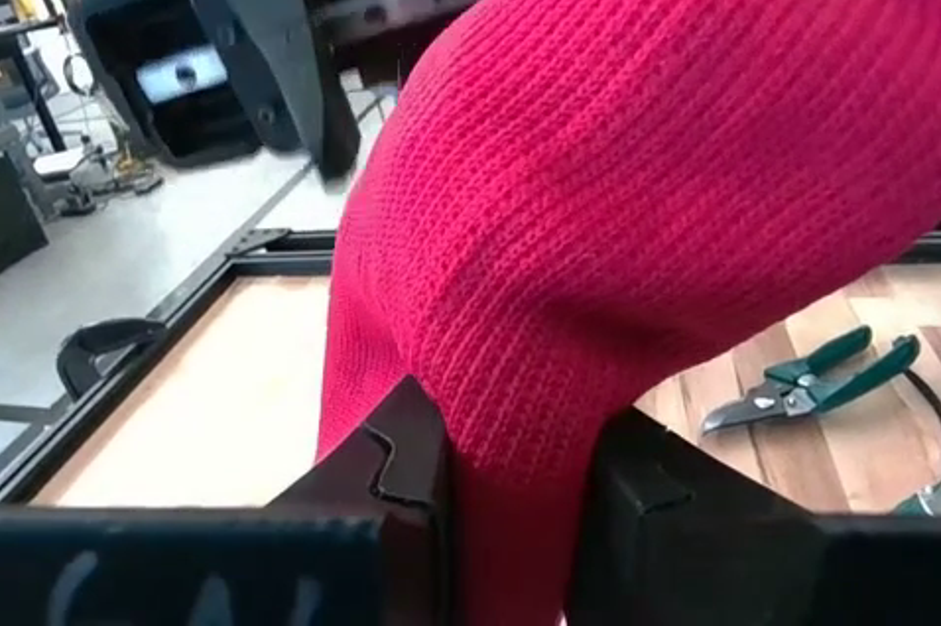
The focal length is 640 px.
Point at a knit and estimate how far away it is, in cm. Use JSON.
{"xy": [693, 125], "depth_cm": 6.2}
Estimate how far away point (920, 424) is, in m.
0.390
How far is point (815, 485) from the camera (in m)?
0.367
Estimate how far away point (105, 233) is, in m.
3.631
